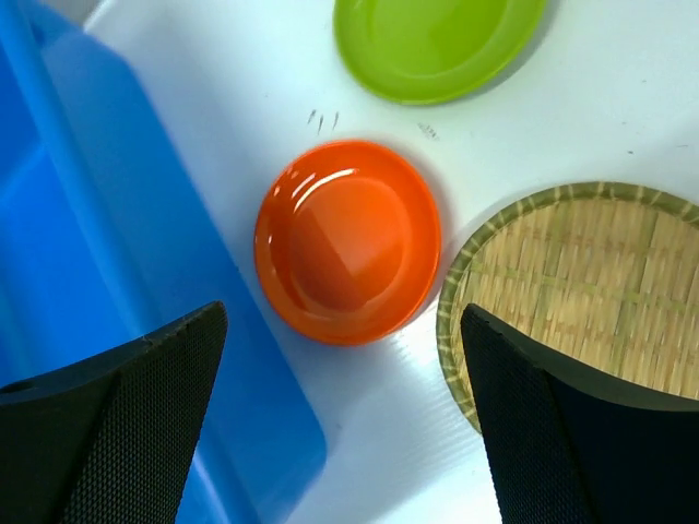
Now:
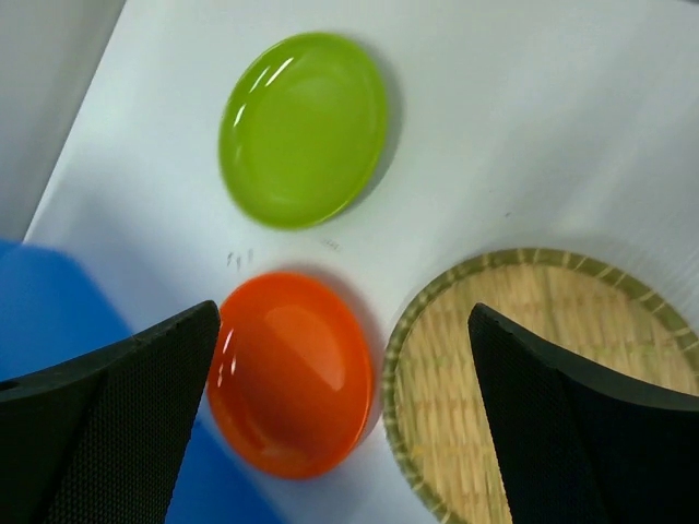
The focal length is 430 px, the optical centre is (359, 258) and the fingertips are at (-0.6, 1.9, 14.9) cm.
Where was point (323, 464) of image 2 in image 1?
[363, 336]
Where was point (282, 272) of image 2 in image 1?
[367, 142]
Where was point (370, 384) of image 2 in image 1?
[433, 274]
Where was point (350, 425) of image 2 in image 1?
[400, 306]
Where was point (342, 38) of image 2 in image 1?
out of view
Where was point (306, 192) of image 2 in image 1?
[420, 68]
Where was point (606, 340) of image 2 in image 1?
[689, 297]
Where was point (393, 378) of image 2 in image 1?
[460, 275]
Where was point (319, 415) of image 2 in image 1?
[369, 290]
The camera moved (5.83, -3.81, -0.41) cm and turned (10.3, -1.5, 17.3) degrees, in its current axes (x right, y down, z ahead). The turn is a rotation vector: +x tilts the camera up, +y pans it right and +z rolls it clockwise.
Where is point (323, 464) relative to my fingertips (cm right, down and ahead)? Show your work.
Match in image 1: (363, 336)
Lens distortion: small
With the camera's turn undone = (363, 336) rotated by (-10.3, 1.5, -17.3) degrees = (411, 412)
Shift in x = 411 - 323 = 88 px
Pixels from centre = 411 - 359 = 52 px
Depth = (focal length * move right - pixels from centre * move ahead) / shift = (430 * 5.83 - 52 * (-0.41)) / 88 = (2506.9 - (-21.32)) / 88 = 2528.22 / 88 = 28.7 cm
Right of the camera = (x - centre x) * depth / focal length = (323 - 359) * 28.7 / 430 = -2.4 cm
Down from the camera = (y - centre y) * depth / focal length = (464 - 258) * 28.7 / 430 = 13.7 cm
From the fingertips = (right, down, depth) - fingertips = (-2.4, 13.7, 28.7) - (-0.6, 1.9, 14.9) = (-1.8, 11.8, 13.8) cm
Would the fingertips close on that exact spot? no
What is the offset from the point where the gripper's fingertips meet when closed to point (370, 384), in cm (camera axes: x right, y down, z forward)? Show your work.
Match in image 1: (433, 274)
Lens distortion: small
With the camera's turn undone = (433, 274) rotated by (-10.3, 1.5, -17.3) degrees = (459, 327)
Shift in x = 459 - 370 = 89 px
Pixels from centre = 459 - 359 = 100 px
Depth = (focal length * move right - pixels from centre * move ahead) / shift = (430 * 5.83 - 100 * (-0.41)) / 89 = (2506.9 - (-41)) / 89 = 2547.9 / 89 = 28.6 cm
Right of the camera = (x - centre x) * depth / focal length = (370 - 359) * 28.6 / 430 = 0.7 cm
Down from the camera = (y - centre y) * depth / focal length = (384 - 258) * 28.6 / 430 = 8.4 cm
From the fingertips = (right, down, depth) - fingertips = (0.7, 8.4, 28.6) - (-0.6, 1.9, 14.9) = (1.3, 6.5, 13.7) cm
Would the fingertips close on that exact spot? no
